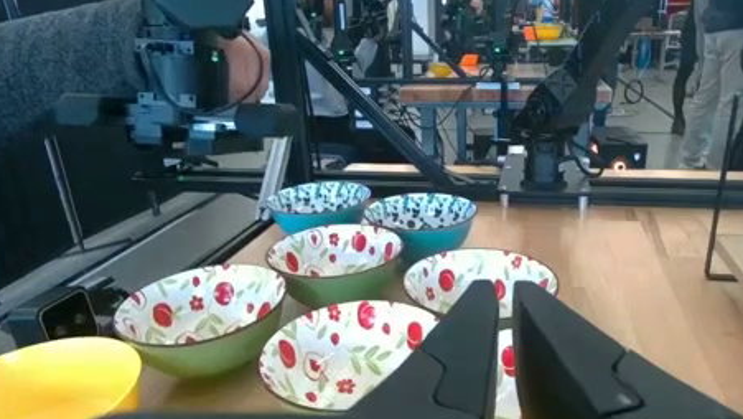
(1) To push the mini bowl seen at (198,320) off the farther of the photo's left and right edges, which side of it do I poke, right or left?
Solution: Left
(2) To turn away from the yellow bowl seen at (9,406), should the wrist camera pan right or left?
Solution: Right
